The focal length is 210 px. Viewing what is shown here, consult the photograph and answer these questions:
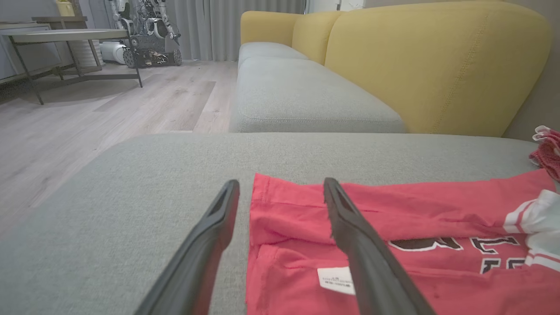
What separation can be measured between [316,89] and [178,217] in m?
0.68

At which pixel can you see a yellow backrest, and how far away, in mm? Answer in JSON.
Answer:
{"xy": [437, 66], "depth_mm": 616}

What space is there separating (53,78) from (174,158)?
8.896 feet

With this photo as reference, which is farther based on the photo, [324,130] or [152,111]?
[152,111]

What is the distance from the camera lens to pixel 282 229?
200 millimetres

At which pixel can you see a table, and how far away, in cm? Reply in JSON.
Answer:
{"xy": [65, 35], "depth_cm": 138.3}

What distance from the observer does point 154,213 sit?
0.787 ft

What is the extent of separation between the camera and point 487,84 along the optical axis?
56.6cm

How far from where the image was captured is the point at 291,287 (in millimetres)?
167

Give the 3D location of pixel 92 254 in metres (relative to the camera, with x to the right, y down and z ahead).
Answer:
(-0.179, 0.084, 0.196)

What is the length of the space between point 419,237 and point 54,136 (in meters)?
1.64

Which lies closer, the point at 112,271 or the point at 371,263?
the point at 371,263

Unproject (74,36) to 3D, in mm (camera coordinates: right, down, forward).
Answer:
(-1453, -921, 1417)

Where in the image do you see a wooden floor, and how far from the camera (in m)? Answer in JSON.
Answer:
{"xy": [110, 109], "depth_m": 1.462}

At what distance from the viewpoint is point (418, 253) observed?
19.8cm

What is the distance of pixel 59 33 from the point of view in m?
1.36

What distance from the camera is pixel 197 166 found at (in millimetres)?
320

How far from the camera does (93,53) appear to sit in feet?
7.71

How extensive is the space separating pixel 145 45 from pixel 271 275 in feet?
11.21

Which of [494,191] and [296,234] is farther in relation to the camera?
[494,191]
